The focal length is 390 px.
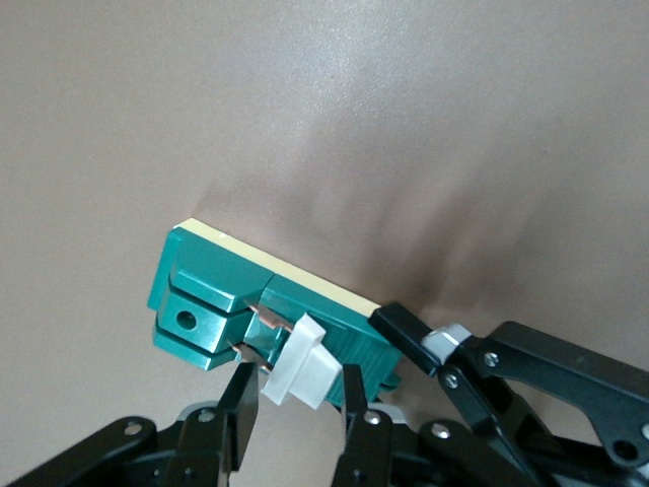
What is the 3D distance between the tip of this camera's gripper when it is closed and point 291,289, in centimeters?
4.2

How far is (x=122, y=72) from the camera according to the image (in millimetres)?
182

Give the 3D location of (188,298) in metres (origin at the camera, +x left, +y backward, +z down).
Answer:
(0.057, -0.160, 0.022)

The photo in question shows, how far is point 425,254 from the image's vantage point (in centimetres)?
18.4

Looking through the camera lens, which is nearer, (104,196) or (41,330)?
(104,196)

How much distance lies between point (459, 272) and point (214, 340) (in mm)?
114

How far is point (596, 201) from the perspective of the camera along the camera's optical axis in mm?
166

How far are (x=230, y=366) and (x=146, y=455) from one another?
0.376 ft

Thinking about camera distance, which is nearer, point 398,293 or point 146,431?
point 146,431

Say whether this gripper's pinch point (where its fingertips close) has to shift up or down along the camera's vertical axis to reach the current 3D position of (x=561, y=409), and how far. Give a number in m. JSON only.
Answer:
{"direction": "down", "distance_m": 0.023}

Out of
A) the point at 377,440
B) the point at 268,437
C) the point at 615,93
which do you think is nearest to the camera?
the point at 377,440

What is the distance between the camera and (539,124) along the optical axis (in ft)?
0.53

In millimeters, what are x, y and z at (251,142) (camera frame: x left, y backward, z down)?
(35, -182, -48)

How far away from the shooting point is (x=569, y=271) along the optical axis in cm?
17.5

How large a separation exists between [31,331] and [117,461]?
18.3cm

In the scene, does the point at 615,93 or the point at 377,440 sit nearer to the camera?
the point at 377,440

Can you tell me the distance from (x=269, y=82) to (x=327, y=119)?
0.099ft

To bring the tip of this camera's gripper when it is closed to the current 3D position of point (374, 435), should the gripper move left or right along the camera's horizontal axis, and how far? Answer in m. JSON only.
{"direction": "right", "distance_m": 0.024}

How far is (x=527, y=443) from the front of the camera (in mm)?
140

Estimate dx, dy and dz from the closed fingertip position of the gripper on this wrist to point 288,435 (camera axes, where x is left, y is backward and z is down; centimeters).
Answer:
(1.1, -6.1, 5.0)

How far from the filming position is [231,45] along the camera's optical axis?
171 mm

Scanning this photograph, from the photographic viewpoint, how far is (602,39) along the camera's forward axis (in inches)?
5.90

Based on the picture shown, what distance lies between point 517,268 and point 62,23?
23.8cm

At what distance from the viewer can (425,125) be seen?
0.552ft

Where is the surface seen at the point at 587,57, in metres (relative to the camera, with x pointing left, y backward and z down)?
(-0.102, -0.152, -0.074)

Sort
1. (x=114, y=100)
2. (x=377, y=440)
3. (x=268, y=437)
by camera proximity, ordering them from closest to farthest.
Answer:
(x=377, y=440)
(x=114, y=100)
(x=268, y=437)

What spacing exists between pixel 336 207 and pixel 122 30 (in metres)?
0.13
